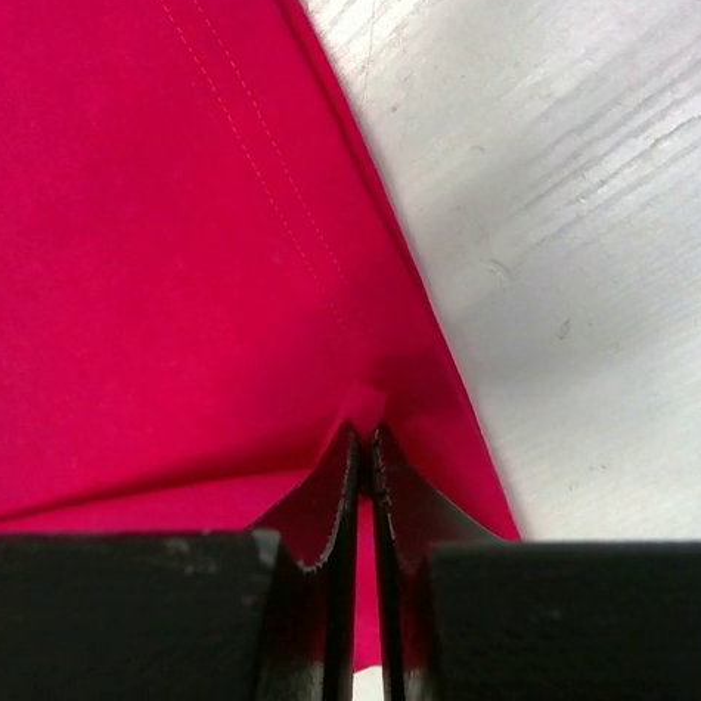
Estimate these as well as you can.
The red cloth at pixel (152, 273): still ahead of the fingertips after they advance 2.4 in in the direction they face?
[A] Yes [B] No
B

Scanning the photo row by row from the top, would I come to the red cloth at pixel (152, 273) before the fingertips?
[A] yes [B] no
A

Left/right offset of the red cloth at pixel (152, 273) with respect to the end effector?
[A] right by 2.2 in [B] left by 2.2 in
B

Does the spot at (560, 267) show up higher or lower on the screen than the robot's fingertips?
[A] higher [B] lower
A

